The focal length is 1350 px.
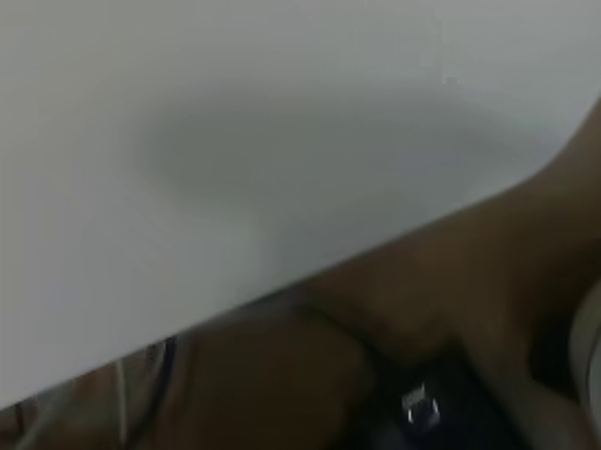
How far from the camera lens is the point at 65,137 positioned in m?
0.406

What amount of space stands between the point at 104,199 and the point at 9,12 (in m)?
0.059

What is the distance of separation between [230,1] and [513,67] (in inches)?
3.29

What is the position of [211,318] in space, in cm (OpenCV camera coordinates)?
(-2.6, 2.8, 40.9)

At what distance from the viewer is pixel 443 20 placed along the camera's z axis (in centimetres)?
39.4

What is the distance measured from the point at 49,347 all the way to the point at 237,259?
0.061 meters

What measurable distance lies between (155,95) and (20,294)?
0.232ft

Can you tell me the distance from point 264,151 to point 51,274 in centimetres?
7.2

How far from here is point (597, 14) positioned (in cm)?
39.1

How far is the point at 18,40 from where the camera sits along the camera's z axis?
1.327ft

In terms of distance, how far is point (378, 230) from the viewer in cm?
40.1

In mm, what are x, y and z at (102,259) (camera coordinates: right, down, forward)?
(-57, 10, 409)

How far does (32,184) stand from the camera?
40.8cm

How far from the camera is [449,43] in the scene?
0.395 m

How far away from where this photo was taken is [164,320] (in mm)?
409

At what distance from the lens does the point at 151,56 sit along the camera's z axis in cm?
40.2

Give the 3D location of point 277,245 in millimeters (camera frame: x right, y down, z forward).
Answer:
(-7, 6, 404)
